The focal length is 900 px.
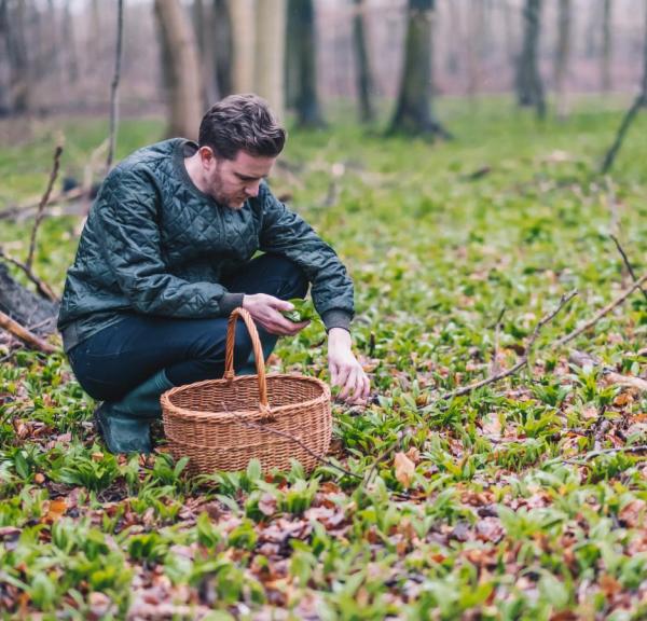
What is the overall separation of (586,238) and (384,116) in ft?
61.3

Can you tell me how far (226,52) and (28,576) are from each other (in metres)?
16.3

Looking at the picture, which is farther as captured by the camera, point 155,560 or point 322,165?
point 322,165

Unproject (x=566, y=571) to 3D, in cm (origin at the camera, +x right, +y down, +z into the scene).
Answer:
(74, 80, 274)

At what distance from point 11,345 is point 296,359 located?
172 cm

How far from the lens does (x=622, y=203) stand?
9805mm

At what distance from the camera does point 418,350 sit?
5.09 metres

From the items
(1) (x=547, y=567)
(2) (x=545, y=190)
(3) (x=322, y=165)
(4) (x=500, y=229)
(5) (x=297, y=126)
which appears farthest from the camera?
(5) (x=297, y=126)

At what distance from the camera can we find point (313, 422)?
3.52 meters

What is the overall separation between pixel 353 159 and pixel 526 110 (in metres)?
11.5

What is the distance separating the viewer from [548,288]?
21.1 feet

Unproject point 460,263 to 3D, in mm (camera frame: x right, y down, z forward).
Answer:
(1127, -384, 7359)

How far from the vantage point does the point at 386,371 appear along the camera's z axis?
4.82 metres

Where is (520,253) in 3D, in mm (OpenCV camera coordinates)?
(1674, -481, 7637)

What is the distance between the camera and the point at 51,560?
2.85m

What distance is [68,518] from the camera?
3.22m

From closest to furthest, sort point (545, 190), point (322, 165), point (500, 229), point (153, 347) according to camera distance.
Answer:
point (153, 347) → point (500, 229) → point (545, 190) → point (322, 165)

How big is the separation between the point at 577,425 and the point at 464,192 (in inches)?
295

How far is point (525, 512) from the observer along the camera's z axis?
10.3 feet

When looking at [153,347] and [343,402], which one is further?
[343,402]

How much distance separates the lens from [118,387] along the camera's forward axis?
3.84 meters

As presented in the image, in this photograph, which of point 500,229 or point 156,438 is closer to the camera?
point 156,438

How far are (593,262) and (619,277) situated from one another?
44 cm
